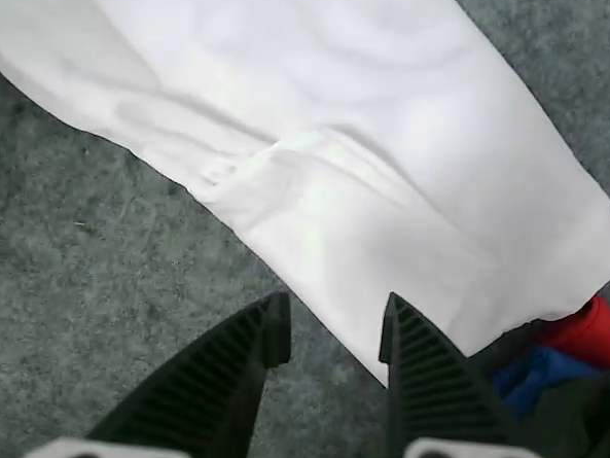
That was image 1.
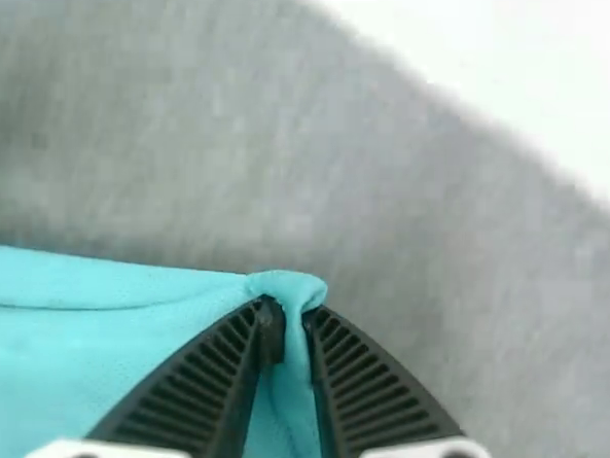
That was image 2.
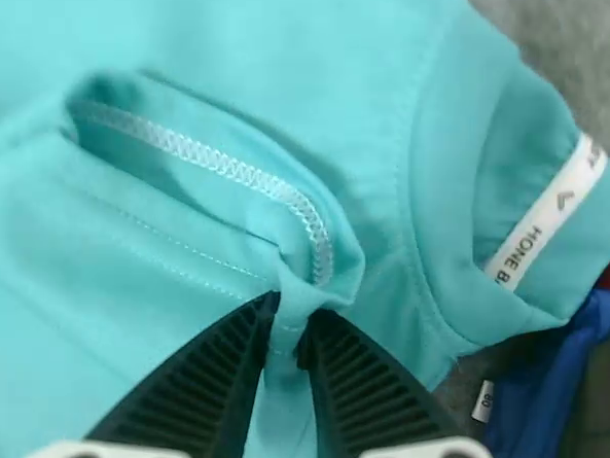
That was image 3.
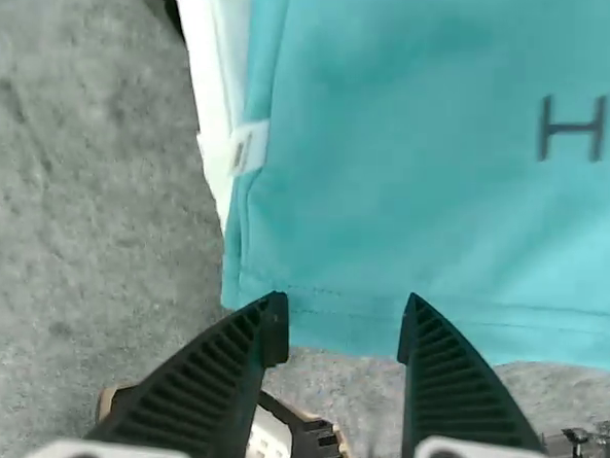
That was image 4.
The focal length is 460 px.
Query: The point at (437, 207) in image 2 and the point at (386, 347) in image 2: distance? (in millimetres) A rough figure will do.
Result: Roughly 82mm
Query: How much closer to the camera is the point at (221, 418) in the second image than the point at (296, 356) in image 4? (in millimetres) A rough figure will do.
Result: 165mm
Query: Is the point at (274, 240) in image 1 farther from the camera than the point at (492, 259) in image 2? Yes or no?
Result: No
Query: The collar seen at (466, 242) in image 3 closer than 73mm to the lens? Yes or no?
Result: No
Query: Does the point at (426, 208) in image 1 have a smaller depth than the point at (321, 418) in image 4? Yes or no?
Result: Yes
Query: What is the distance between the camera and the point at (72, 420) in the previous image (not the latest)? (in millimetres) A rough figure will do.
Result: Roughly 136mm
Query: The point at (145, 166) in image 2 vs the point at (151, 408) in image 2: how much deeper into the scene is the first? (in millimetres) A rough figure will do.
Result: Roughly 121mm
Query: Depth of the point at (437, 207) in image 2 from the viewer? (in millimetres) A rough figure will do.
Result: Roughly 252mm
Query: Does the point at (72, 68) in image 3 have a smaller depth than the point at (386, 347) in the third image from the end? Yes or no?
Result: Yes
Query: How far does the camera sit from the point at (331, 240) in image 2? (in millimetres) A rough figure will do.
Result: Roughly 228mm
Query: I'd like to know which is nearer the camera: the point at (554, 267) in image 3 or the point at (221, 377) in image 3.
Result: The point at (221, 377) in image 3
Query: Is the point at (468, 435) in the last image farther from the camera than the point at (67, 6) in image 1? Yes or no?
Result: No
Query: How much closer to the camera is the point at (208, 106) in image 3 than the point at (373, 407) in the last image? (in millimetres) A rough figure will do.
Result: 139mm
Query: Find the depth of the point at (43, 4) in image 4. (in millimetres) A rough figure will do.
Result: Roughly 194mm
